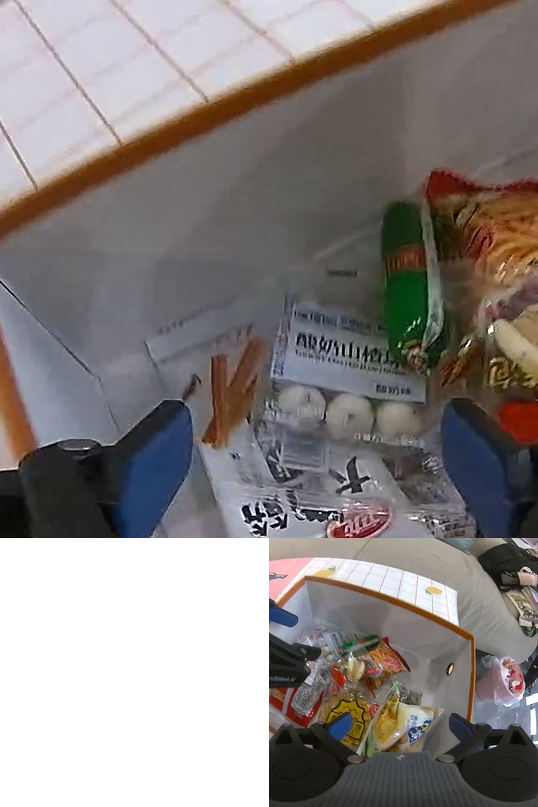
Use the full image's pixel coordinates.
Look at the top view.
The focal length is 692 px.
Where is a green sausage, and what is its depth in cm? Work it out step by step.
Pixel: (413, 292)
Endpoints: (384, 288), (441, 286)
Span in pixels = sqrt((441 - 384)**2 + (288 - 286)**2) = 57 px
Physical span ~ 2.1 cm
Depth = focal length * physical span / span in pixels = 692 * 2.1 / 57 = 25.5 cm
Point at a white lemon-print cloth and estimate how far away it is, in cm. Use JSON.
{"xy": [147, 29], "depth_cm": 37.9}
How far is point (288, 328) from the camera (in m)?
0.243
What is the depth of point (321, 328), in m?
0.244
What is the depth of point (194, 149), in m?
0.202
